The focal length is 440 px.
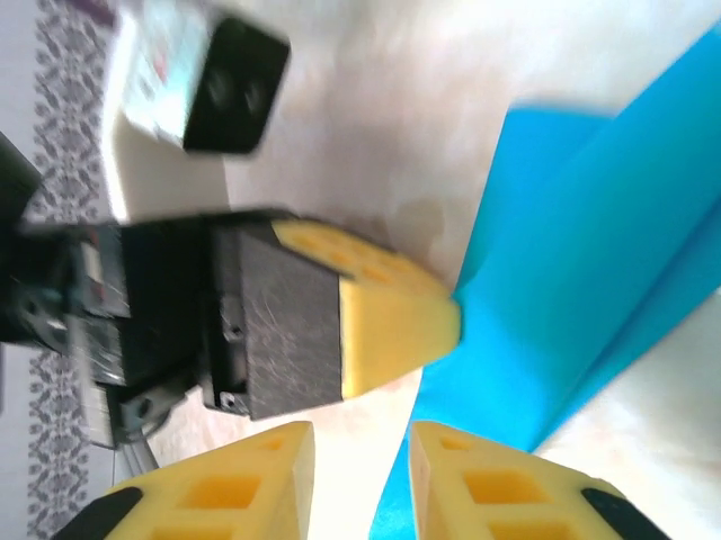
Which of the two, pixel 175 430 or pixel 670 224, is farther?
pixel 175 430

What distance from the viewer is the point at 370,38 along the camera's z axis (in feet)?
0.61

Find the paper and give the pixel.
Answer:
(586, 270)

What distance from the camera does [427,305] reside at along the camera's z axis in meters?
0.12

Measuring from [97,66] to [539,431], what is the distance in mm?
645

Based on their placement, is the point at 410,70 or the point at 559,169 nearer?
the point at 559,169

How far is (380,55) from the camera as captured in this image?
17.9 centimetres

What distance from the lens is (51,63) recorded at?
0.52 metres

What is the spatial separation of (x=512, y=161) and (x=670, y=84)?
0.04 meters

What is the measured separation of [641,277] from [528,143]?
0.159ft

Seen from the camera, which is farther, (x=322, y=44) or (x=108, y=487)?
(x=108, y=487)

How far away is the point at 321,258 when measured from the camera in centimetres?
11.8

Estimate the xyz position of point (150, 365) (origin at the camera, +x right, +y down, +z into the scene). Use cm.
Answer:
(-5.3, 2.3, 11.0)

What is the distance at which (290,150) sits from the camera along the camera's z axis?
9.32 inches

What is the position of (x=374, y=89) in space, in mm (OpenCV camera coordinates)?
(6, -76, 182)

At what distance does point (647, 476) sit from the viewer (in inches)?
4.01

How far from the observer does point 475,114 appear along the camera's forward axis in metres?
0.14

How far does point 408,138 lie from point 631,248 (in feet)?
0.29
